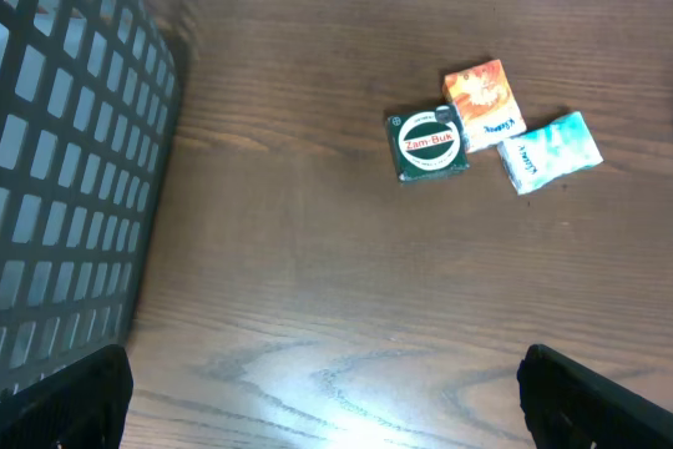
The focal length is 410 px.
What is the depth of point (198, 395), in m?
0.38
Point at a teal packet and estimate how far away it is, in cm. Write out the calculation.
Pixel: (555, 150)
Edge pixels: (508, 170), (591, 136)
Apparent size = sqrt((591 - 508)^2 + (170 - 136)^2) = 90 px
Physical size: about 7.7 cm
Distance from the camera = focal length * physical size / apparent size = 410 * 7.7 / 90 = 35.1 cm
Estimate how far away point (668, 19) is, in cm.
39.5
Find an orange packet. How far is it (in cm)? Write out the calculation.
Pixel: (476, 87)
Edge pixels: (469, 69), (498, 142)
Apparent size = sqrt((498 - 469)^2 + (142 - 69)^2) = 79 px
Physical size: about 7.4 cm
Distance from the camera = focal length * physical size / apparent size = 410 * 7.4 / 79 = 38.4 cm
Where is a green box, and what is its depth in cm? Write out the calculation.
Pixel: (426, 131)
Edge pixels: (392, 152), (465, 137)
Apparent size = sqrt((465 - 392)^2 + (152 - 137)^2) = 75 px
Physical size: about 6.8 cm
Distance from the camera = focal length * physical size / apparent size = 410 * 6.8 / 75 = 37.2 cm
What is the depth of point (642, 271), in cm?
36.9
